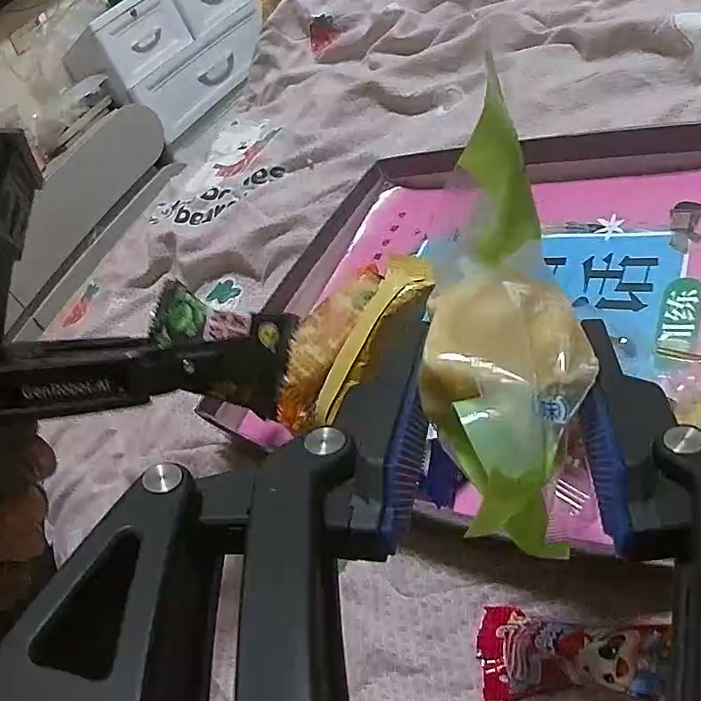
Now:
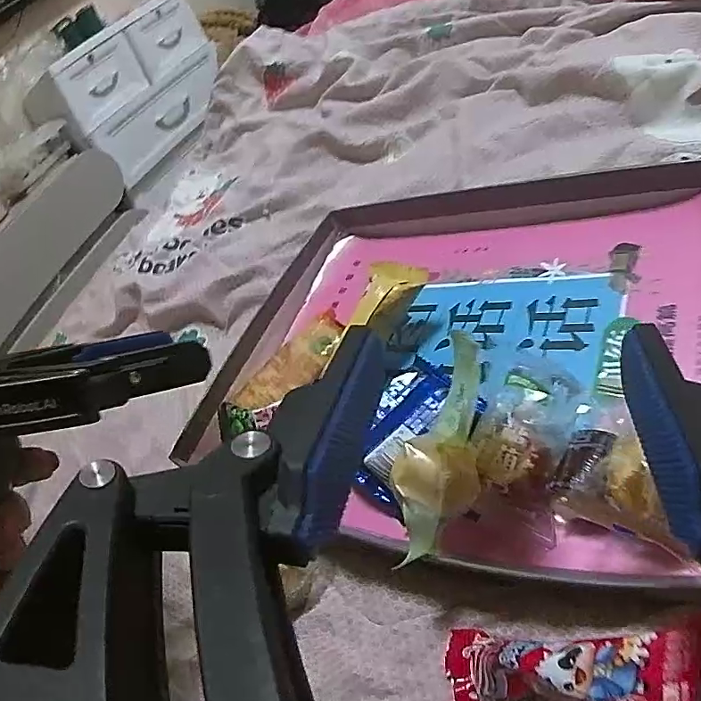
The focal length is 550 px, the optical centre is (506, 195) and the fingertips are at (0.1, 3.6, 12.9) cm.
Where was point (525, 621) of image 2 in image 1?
[566, 601]
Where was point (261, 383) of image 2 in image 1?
[299, 340]
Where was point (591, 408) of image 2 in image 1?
[651, 374]
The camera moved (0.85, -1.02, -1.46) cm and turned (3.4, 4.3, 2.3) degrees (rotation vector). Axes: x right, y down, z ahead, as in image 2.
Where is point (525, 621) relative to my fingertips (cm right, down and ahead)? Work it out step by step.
Same point in image 1: (566, 601)
Lens distortion: too large to triangulate
Depth by eye ≈ 16.1 cm
Right of the camera ≈ 0.7 cm
Down from the camera ≈ 16.1 cm
Offset = (right, down, depth) − fingertips = (0.7, 16.1, 16.1) − (0.1, 3.6, 12.9) = (0.6, 12.5, 3.2) cm
Between the fingers? no
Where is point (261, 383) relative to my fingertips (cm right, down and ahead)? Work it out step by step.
Same point in image 1: (299, 340)
Lens distortion: too large to triangulate
Depth by eye ≈ 28.4 cm
Right of the camera ≈ -14.2 cm
Down from the camera ≈ 10.9 cm
Offset = (right, down, depth) − fingertips = (-14.2, 10.9, 28.4) − (0.1, 3.6, 12.9) = (-14.3, 7.3, 15.5) cm
Between the fingers? no
